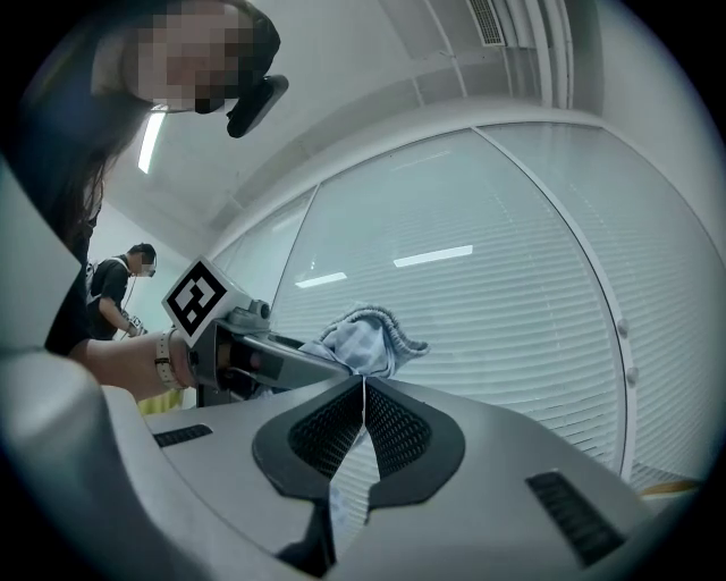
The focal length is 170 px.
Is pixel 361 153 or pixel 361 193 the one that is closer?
pixel 361 193

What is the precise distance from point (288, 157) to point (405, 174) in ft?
6.16

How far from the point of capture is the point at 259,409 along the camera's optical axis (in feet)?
0.21

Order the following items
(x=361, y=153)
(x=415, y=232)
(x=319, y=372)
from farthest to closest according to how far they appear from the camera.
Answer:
1. (x=361, y=153)
2. (x=415, y=232)
3. (x=319, y=372)

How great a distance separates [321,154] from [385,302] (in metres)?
1.89

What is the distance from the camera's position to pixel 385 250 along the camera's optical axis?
0.52 meters

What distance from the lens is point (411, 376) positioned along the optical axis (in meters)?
0.33

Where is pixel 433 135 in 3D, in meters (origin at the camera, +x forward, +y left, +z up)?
(0.739, -0.398, 0.879)

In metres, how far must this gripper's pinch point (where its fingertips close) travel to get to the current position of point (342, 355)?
0.06

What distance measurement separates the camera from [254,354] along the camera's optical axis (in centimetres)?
13.8

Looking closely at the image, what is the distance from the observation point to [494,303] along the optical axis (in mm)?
317

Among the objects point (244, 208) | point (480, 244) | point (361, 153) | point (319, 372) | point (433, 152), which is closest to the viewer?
point (319, 372)

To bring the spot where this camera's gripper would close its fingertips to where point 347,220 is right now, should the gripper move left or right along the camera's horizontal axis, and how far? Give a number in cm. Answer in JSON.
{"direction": "left", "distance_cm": 6.2}

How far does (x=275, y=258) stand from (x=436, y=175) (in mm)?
857

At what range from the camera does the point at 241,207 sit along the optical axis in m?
2.24

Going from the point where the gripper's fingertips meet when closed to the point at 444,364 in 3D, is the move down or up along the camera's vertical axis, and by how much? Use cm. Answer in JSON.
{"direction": "down", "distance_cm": 10.0}

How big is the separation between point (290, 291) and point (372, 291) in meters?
0.36

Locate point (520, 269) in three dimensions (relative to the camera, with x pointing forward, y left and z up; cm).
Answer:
(31.4, -36.1, 4.7)

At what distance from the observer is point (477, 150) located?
0.55 metres

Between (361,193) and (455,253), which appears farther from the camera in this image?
(361,193)

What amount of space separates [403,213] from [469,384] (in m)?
0.53

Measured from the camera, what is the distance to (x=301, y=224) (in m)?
0.87

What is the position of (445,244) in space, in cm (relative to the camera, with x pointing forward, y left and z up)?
(43.5, -22.2, 12.4)

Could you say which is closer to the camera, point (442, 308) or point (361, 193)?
point (442, 308)

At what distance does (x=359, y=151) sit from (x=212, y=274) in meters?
1.36

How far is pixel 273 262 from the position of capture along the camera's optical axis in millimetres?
827

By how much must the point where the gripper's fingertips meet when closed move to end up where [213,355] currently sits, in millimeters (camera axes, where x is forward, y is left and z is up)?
(16, 132, -8)
